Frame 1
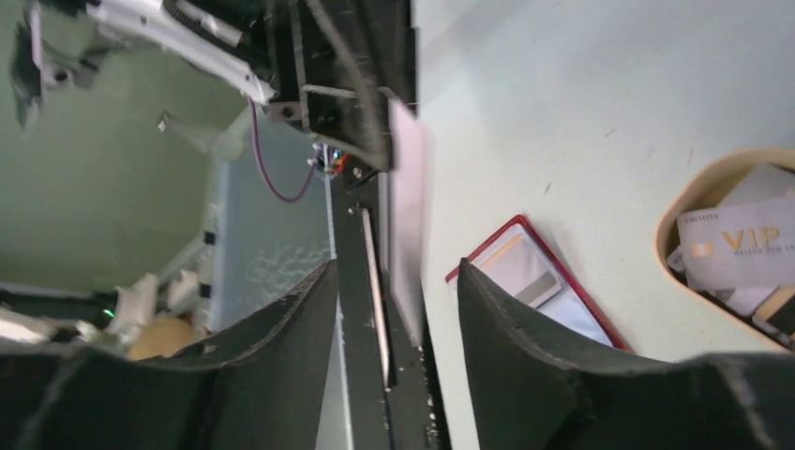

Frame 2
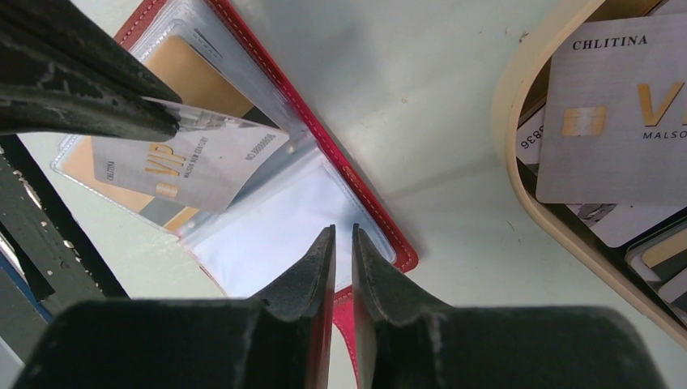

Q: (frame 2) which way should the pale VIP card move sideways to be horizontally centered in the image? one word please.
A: left
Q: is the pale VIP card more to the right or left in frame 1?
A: right
